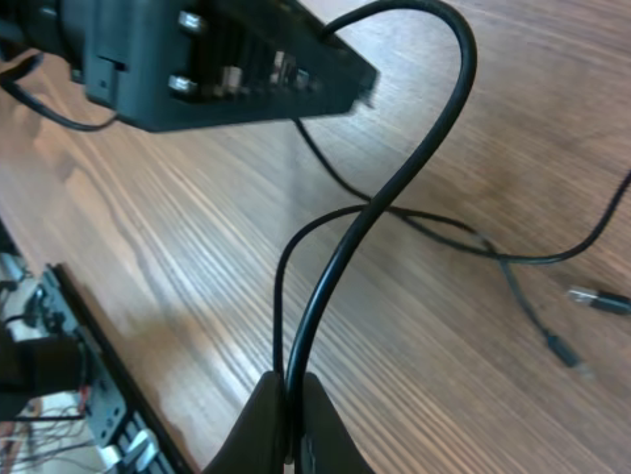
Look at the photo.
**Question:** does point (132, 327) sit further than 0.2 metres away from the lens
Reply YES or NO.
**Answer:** YES

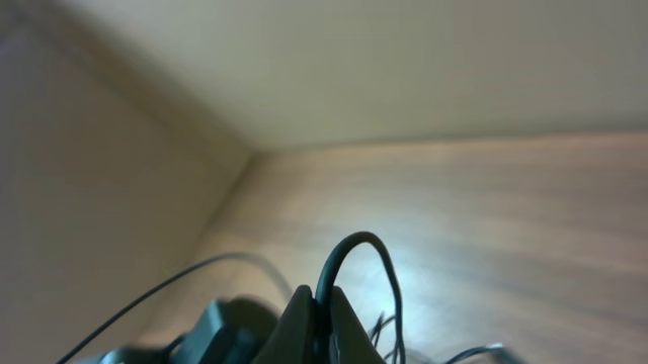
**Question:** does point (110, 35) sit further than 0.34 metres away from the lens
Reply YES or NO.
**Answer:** YES

